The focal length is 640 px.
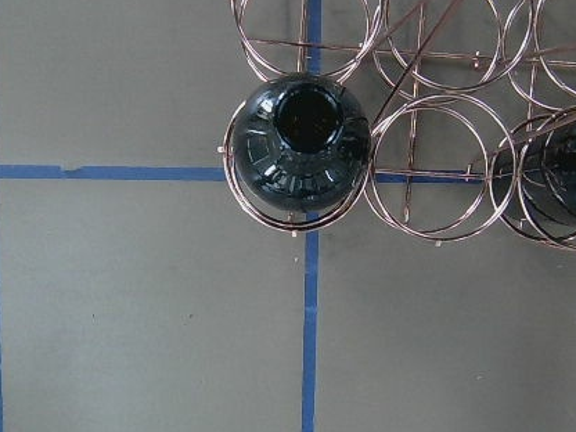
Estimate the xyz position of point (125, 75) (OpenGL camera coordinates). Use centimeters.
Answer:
(-12.0, 10.4, -48.7)

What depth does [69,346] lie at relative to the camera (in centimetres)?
49.8

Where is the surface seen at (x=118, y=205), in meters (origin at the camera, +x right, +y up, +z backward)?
(-0.128, 0.008, -0.492)

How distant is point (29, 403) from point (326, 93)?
394 mm

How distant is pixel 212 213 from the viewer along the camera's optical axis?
0.49 metres

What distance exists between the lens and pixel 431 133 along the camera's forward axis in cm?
48.6

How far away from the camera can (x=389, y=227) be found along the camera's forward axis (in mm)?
490

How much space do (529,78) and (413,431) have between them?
11.32 inches

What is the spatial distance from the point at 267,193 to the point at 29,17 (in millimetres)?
273

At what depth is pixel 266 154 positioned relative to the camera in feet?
1.03

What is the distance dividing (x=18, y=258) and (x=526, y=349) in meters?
0.40

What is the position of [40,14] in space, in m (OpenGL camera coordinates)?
(-0.181, 0.147, -0.485)

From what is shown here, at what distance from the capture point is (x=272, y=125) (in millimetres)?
236

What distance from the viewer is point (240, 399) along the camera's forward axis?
499mm

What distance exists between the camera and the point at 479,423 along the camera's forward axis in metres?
0.50

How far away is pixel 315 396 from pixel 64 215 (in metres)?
0.24

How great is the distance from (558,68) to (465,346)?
223 millimetres

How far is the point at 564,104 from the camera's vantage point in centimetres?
48.3
